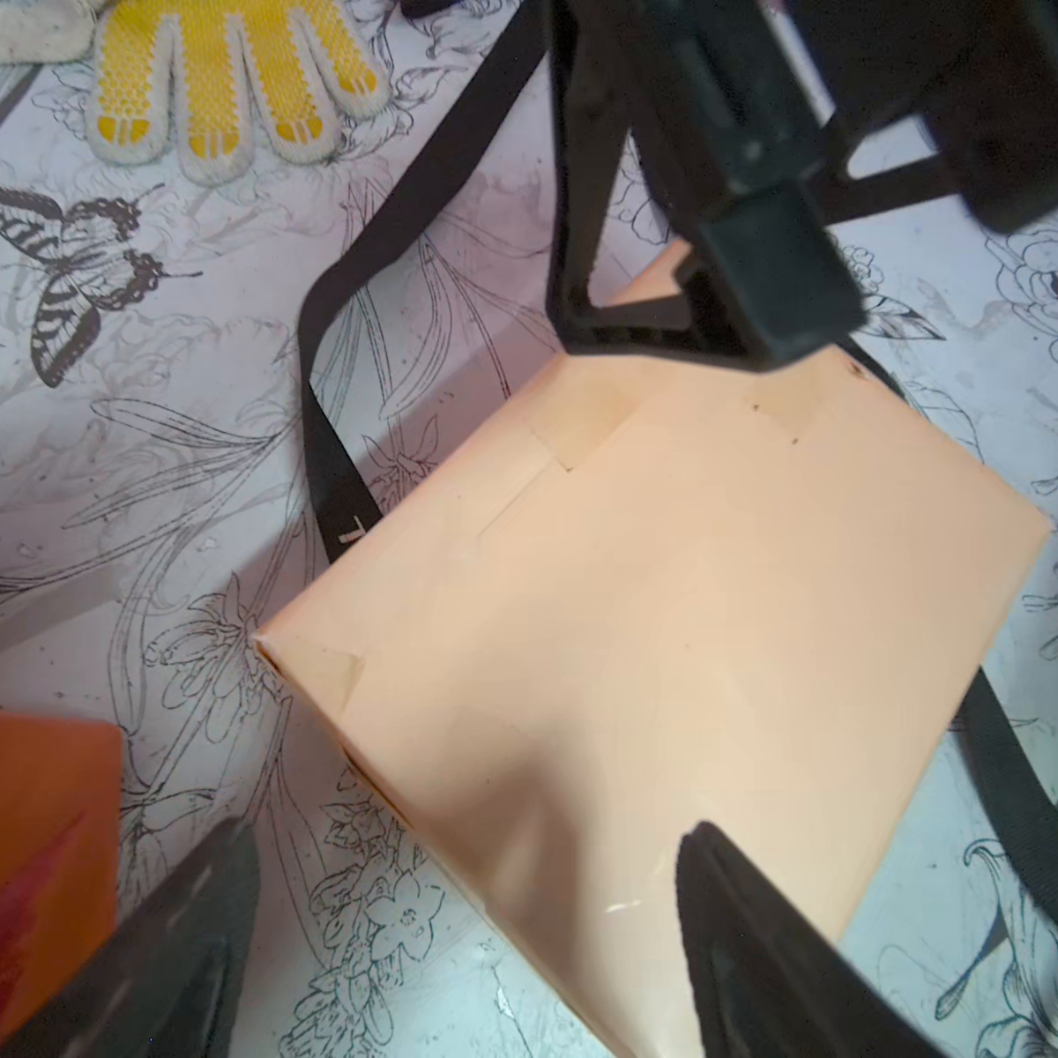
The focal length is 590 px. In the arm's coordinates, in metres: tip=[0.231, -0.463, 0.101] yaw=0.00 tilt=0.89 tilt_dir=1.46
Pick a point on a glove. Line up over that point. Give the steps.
Glove: at (167, 46)
Where the gripper would land: (456, 841)
Error right in the picture ≈ -0.123 m
Error up in the picture ≈ 0.285 m
Picture right, in the arm's axes = (cos(yaw), sin(yaw)) = (cos(0.00), sin(0.00)) = (1.000, 0.000)
Picture up, in the arm's axes = (-sin(yaw), cos(yaw)) = (0.000, 1.000)
Move = error right × picture right + error up × picture up = -0.123 × (1.000, 0.000) + 0.285 × (0.000, 1.000) = (-0.123, 0.285) m
New position = tip + move = (0.231, -0.463) + (-0.123, 0.285) = (0.108, -0.178) m
Distance to move = √((-0.123)² + 0.285²) = 0.310 m
Lined up before the move (within 0.02 m)? 0.310 ≥ 0.02, so no
